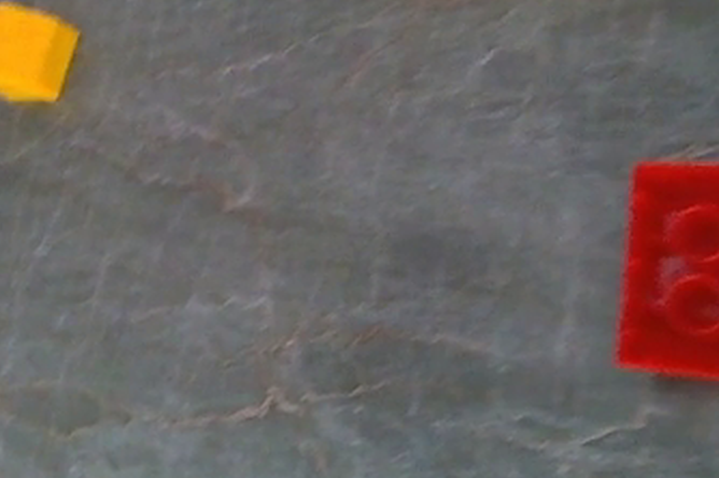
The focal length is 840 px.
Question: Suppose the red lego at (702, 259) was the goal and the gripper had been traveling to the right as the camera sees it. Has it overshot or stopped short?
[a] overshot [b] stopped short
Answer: b

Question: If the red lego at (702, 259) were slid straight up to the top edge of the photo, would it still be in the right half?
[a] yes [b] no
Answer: a

